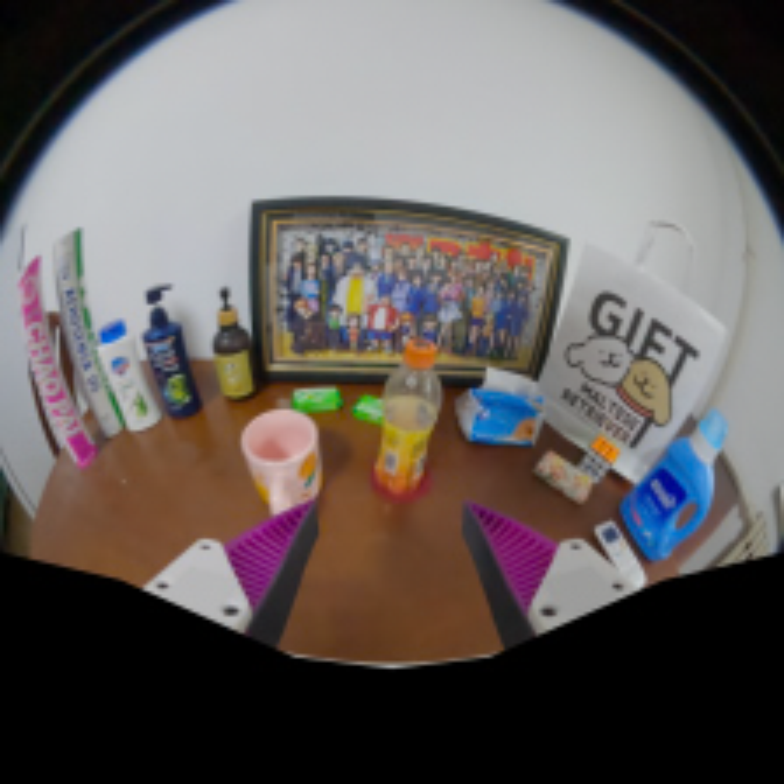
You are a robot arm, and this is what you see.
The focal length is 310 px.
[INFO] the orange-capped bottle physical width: 52 mm
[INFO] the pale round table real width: no pale round table in view
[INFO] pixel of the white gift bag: column 635, row 351
